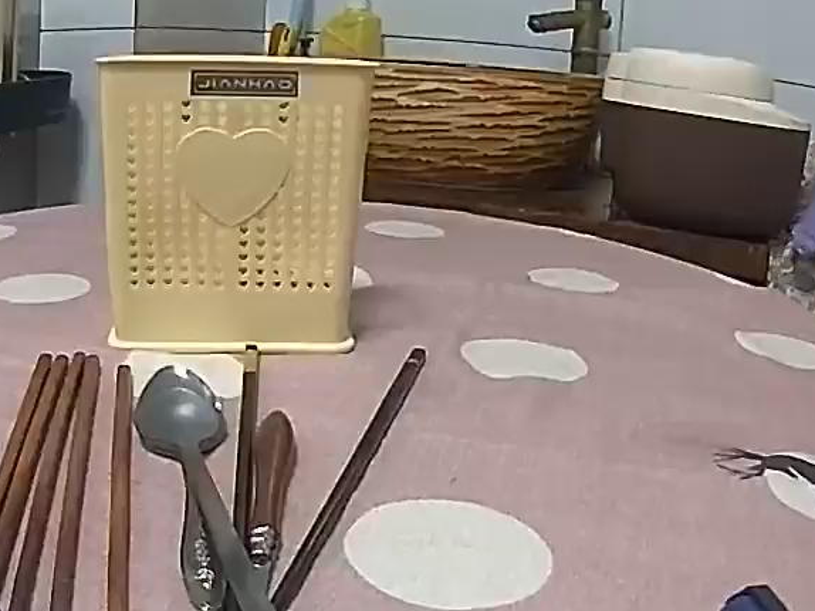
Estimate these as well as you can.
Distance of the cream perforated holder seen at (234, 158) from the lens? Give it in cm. From the viewpoint of this photo, the cream perforated holder seen at (234, 158) is 42.5 cm away.
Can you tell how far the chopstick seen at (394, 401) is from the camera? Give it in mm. Relative to the camera, the chopstick seen at (394, 401) sits at a depth of 404 mm.
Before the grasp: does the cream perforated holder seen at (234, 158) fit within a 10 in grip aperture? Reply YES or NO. YES
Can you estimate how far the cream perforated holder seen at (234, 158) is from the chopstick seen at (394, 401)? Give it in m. The actual distance between the chopstick seen at (394, 401) and the cream perforated holder seen at (234, 158) is close to 0.144 m.
